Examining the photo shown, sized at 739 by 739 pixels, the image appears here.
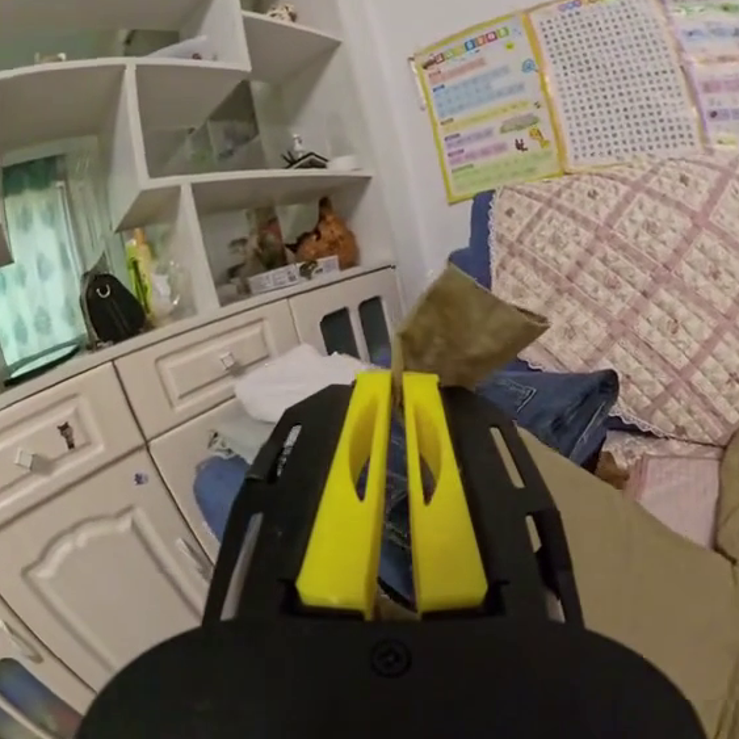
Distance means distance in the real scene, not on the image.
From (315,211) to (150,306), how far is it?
66.69 inches

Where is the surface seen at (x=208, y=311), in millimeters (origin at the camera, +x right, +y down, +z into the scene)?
(-687, -245, 1491)

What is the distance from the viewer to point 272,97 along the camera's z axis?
9.349 feet

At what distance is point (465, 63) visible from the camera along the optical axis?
1976 mm

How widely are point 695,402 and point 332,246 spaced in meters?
2.20

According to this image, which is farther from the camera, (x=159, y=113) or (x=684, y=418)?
(x=159, y=113)

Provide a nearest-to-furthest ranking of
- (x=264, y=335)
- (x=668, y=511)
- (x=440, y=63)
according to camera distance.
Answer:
(x=668, y=511) → (x=264, y=335) → (x=440, y=63)

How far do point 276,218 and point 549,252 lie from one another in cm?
260.3

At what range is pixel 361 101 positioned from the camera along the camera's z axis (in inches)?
89.33

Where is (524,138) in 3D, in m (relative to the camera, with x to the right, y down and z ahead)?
(0.937, -1.447, 1.922)

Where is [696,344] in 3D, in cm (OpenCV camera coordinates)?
(112.6, -9.3, 97.0)

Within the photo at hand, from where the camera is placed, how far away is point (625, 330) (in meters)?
1.16

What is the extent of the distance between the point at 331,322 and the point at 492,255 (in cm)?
96.5

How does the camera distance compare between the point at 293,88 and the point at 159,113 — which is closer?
the point at 159,113

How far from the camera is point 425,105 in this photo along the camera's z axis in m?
2.29

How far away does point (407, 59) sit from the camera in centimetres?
222.6

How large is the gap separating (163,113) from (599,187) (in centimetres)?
245.6

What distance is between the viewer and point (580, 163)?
173.6 centimetres

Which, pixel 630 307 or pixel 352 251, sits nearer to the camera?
pixel 630 307

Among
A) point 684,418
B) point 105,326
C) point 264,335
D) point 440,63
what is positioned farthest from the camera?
point 440,63

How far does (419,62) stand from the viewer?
2.18m

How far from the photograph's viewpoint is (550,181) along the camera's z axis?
1.45 m

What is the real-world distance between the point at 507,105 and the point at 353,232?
138.2cm
